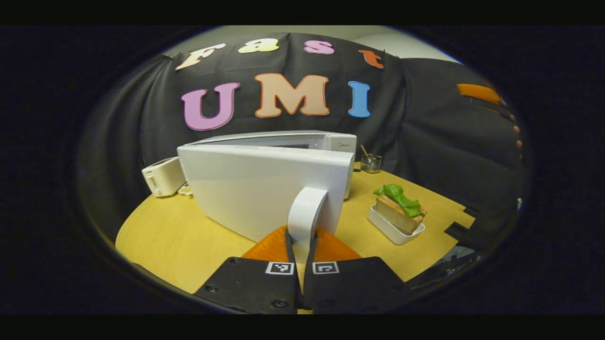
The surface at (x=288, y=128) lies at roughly 26.6 inches from the camera.
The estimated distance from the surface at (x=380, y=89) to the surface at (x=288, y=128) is 23.7 inches.
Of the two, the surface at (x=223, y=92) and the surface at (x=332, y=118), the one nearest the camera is the surface at (x=223, y=92).
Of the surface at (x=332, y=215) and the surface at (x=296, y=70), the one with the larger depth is the surface at (x=296, y=70).
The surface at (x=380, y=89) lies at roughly 25.9 inches from the camera.
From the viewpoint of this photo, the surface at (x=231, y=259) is 2.9 inches away.
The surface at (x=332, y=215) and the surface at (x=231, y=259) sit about 4.0 inches from each other.
